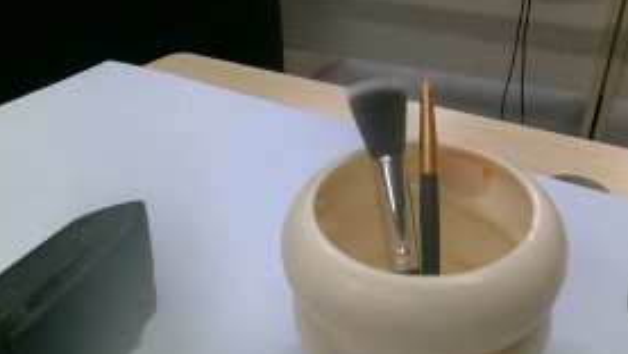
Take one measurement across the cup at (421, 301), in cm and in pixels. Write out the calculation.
Physical span ~ 8.5 cm
Opposite edges: (295, 301), (554, 301)
Span in pixels = 554 - 295 = 259 px
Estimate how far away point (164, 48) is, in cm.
109.0
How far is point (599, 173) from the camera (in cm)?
38.5
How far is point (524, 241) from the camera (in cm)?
15.7
